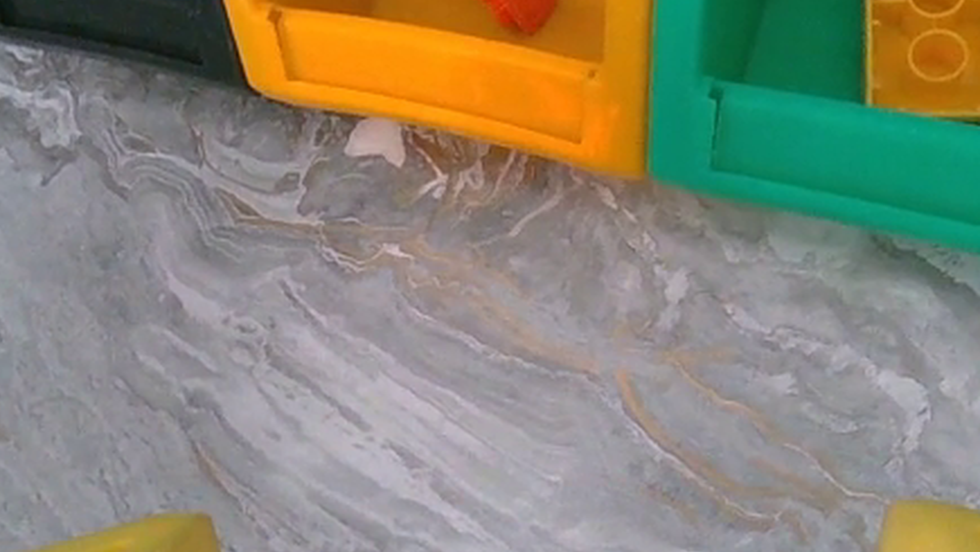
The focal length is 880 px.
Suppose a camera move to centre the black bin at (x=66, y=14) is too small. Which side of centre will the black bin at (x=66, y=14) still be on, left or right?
Left
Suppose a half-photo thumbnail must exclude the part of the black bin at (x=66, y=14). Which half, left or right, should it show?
Right
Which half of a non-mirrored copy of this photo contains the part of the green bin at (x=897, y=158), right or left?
Right
